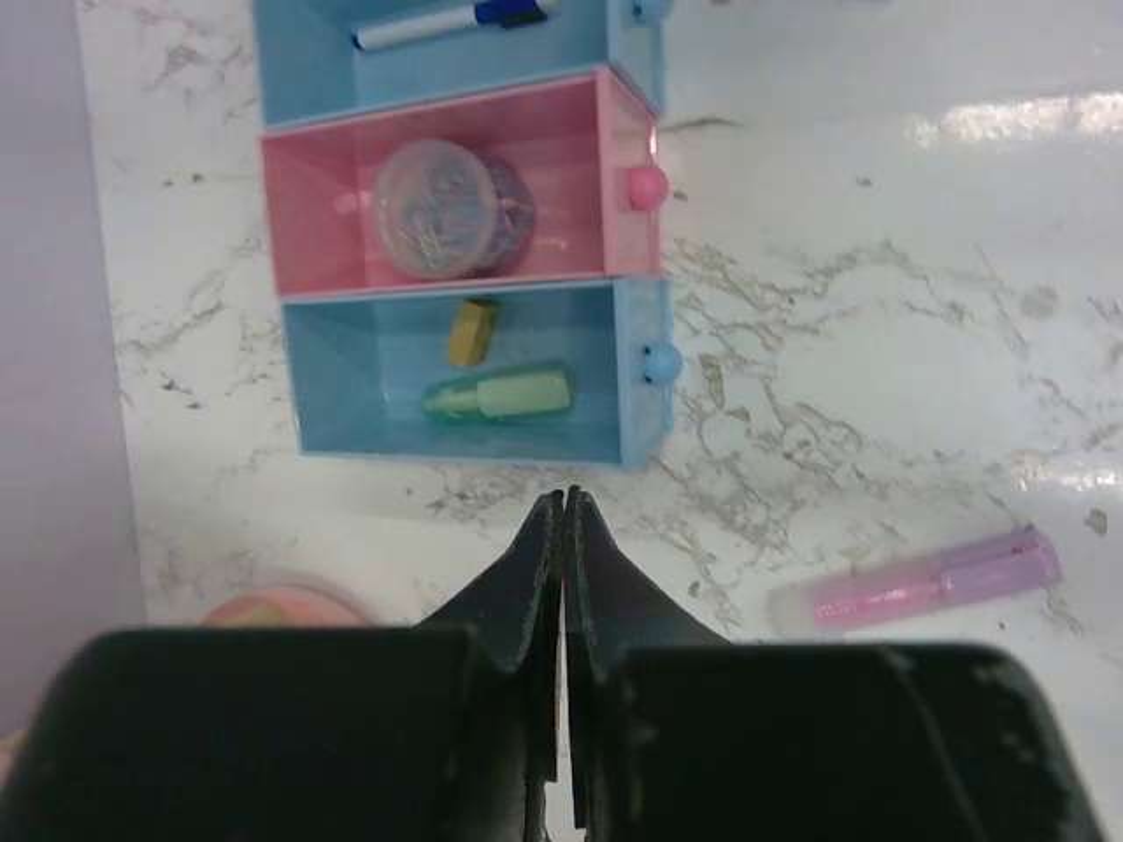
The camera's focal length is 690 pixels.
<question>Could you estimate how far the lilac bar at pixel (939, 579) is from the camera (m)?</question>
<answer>0.304 m</answer>
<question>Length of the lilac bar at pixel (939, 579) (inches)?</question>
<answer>4.9 in</answer>
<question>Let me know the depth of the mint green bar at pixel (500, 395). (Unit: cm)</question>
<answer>34.6 cm</answer>
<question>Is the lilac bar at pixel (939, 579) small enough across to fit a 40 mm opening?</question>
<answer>Yep</answer>
